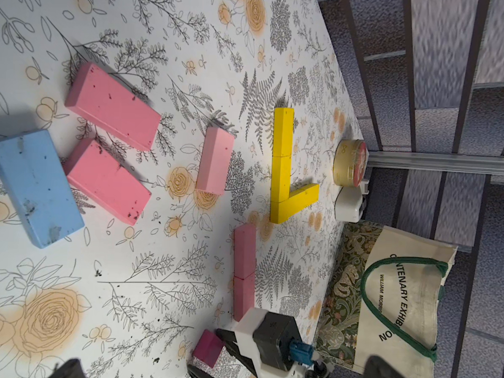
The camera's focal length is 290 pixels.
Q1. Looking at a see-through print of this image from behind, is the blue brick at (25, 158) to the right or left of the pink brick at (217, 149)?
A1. Right.

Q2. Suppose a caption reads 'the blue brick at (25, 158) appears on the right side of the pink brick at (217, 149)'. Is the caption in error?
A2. Yes.

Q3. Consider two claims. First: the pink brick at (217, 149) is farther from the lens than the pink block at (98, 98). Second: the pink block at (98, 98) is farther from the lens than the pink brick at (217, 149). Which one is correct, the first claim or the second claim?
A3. The first claim.

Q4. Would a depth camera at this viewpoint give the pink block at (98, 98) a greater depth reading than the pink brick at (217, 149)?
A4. No.

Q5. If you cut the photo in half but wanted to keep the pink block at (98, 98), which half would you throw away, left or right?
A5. Right.

